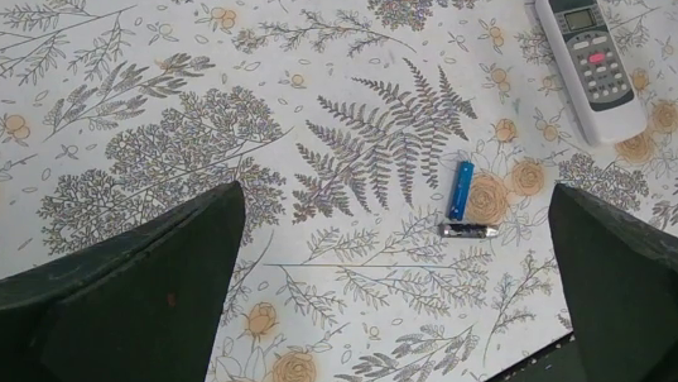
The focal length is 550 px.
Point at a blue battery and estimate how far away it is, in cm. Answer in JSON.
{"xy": [463, 176], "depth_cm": 39.1}
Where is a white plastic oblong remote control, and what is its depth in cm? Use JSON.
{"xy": [605, 100], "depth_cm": 43.0}
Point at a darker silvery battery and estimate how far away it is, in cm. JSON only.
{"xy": [452, 229], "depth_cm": 38.1}
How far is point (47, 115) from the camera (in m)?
0.334
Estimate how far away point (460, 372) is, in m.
0.367
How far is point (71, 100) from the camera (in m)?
0.340
